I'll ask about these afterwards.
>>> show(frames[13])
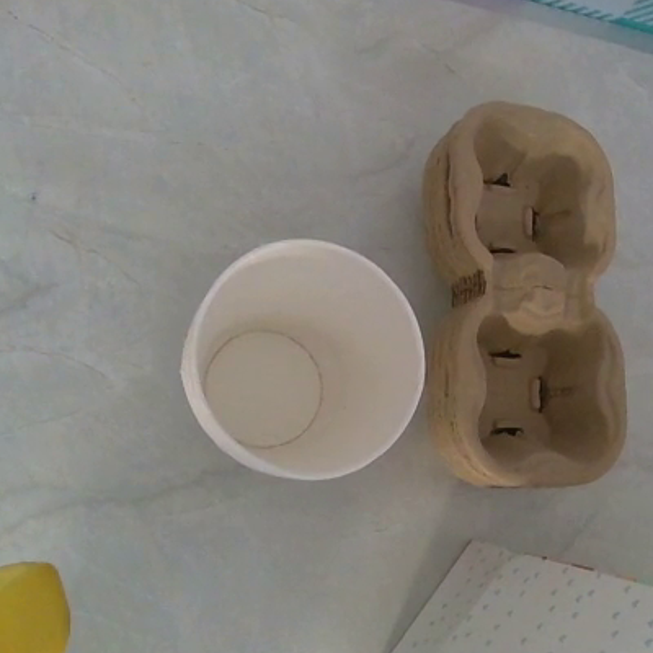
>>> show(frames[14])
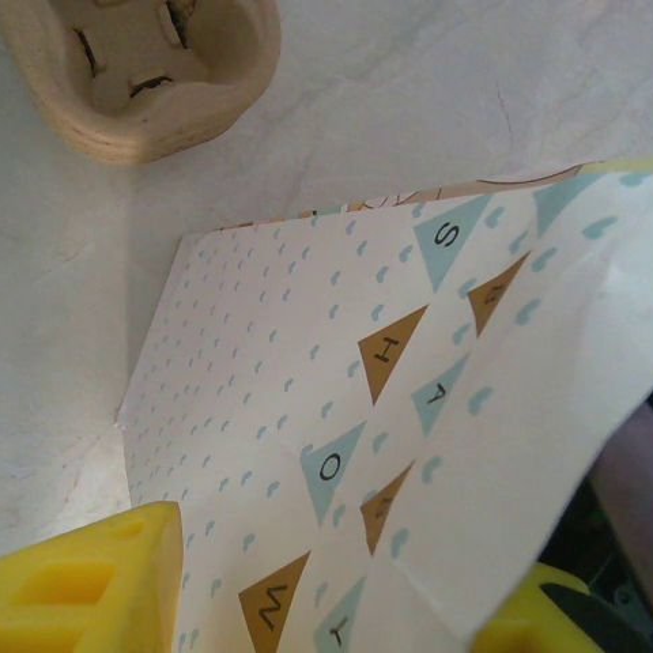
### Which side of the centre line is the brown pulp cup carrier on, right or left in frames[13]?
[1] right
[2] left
1

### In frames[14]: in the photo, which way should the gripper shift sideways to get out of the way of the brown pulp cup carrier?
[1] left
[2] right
2

